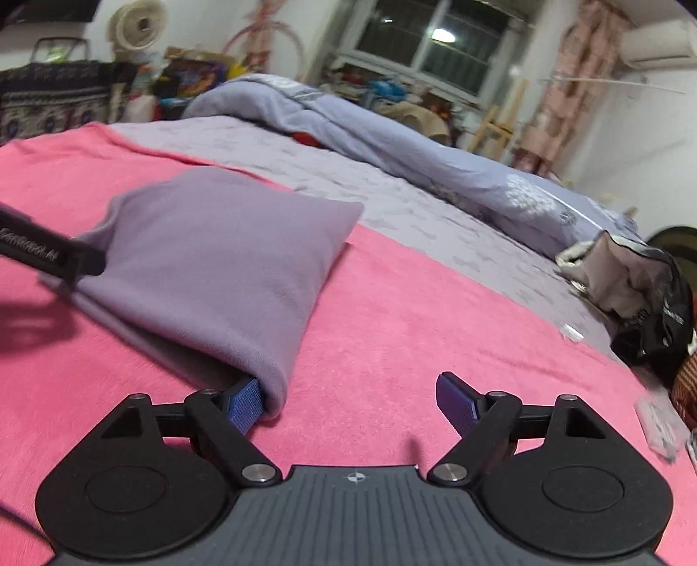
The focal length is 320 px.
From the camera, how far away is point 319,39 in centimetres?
182.5

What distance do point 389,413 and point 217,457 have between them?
0.13 meters

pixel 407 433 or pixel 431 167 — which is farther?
pixel 431 167

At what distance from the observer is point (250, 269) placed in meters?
0.18

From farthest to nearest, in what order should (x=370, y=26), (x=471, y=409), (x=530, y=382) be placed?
(x=370, y=26), (x=530, y=382), (x=471, y=409)

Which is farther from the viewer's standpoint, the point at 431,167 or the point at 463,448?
the point at 431,167

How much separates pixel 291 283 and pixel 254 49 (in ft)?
8.36

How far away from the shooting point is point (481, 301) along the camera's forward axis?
394mm

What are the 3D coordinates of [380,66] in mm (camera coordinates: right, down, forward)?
(224, -2171, 2439)

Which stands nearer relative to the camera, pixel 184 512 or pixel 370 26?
pixel 184 512

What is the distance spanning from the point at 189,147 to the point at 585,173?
2.55m

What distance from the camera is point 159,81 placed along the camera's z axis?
1202 mm

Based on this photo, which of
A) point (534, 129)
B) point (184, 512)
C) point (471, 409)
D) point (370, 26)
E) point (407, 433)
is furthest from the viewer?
point (370, 26)

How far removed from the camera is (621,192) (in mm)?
1462

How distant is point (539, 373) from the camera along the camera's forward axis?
0.30m

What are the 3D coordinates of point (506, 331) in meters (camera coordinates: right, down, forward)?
(0.175, 0.035, 0.351)

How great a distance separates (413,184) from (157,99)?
1458mm

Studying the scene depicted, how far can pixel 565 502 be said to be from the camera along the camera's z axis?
1.62 inches

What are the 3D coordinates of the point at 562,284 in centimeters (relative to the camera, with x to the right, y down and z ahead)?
(54.3, -4.5, 73.5)

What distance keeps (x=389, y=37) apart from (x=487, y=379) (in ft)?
10.76

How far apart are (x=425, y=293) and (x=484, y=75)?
3204mm

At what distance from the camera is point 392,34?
228.4cm

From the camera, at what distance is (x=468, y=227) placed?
0.74 m
